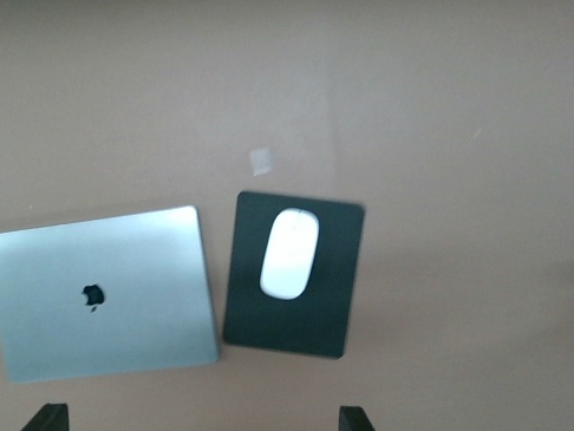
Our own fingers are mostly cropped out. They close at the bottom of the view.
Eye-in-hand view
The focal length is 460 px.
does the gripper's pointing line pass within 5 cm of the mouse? no
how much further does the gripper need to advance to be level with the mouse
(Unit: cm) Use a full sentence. The approach-axis offset between the TCP and the mouse is 42.5 cm.
